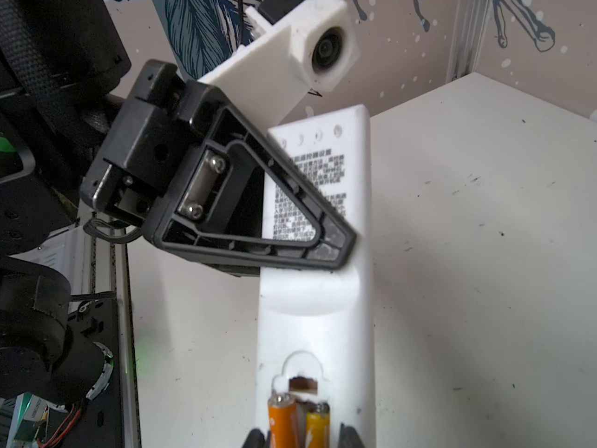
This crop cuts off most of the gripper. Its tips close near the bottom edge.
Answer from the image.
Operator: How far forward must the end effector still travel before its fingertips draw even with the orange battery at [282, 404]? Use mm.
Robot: Estimated 14 mm.
